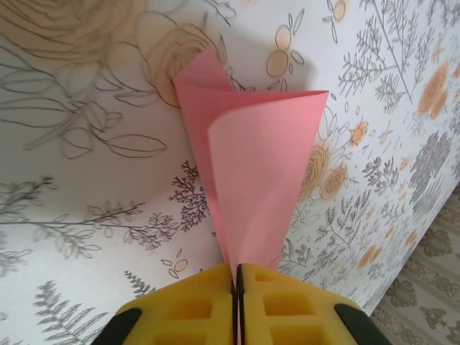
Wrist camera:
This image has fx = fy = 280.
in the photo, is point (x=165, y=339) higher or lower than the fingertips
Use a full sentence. In the photo, point (x=165, y=339) appears lower than the fingertips.
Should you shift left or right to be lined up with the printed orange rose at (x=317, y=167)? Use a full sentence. Horizontally, the printed orange rose at (x=317, y=167) is offset from the gripper to the right.
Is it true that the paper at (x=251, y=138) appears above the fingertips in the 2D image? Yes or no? Yes.
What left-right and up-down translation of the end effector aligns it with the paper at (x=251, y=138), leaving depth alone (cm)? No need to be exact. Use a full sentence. You point straight at the paper after moving 1 cm right and 4 cm up.
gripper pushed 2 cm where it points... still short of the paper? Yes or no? yes
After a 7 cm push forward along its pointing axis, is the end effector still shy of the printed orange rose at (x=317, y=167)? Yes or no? yes
